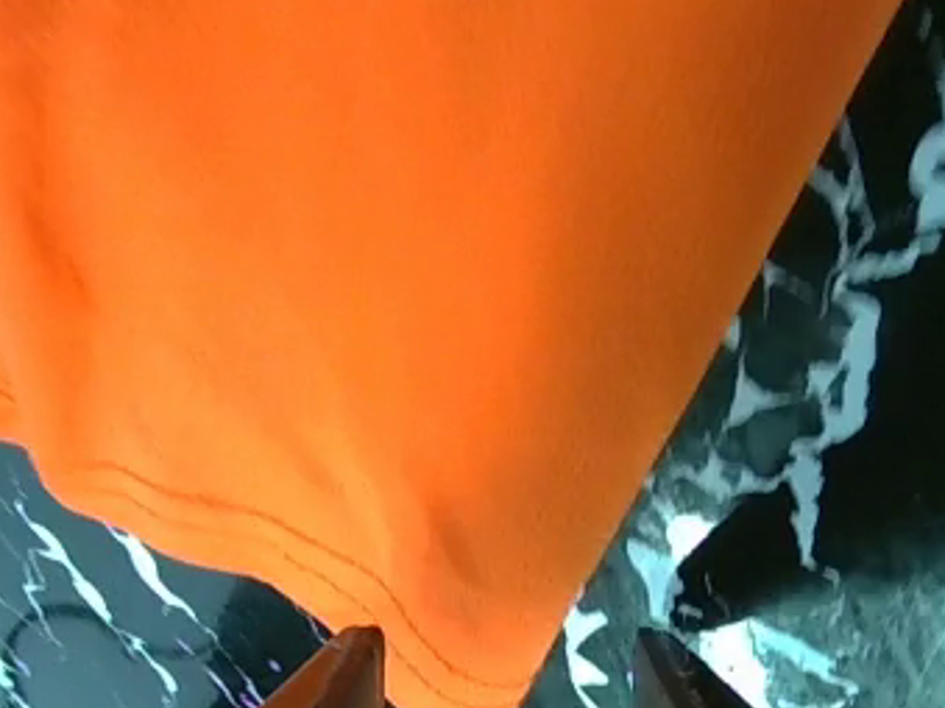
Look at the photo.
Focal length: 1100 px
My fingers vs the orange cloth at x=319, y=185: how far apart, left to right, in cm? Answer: Left 2.1 centimeters
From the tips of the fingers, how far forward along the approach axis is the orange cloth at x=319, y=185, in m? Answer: 0.030 meters
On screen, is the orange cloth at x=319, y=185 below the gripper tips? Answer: No
